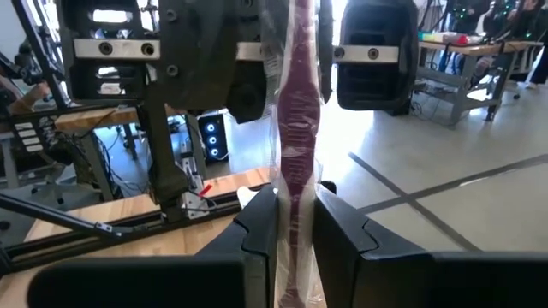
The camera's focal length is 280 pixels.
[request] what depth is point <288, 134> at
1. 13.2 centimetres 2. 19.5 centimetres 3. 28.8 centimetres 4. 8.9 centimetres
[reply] 4. 8.9 centimetres
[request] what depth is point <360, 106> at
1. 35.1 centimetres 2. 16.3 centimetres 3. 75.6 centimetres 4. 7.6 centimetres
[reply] 2. 16.3 centimetres
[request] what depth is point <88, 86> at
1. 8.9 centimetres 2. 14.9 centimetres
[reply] 2. 14.9 centimetres
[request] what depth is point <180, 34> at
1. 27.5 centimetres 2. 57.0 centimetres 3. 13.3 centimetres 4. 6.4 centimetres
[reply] 3. 13.3 centimetres
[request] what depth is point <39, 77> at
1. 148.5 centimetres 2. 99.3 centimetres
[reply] 1. 148.5 centimetres
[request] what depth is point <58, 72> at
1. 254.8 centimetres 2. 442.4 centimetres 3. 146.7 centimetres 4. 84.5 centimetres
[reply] 3. 146.7 centimetres
